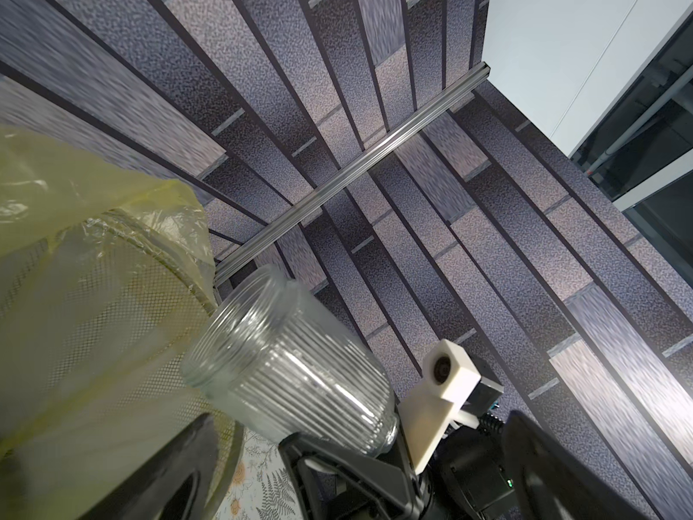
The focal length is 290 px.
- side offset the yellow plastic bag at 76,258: left 8.7 inches
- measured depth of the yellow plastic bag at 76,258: 9.1 inches
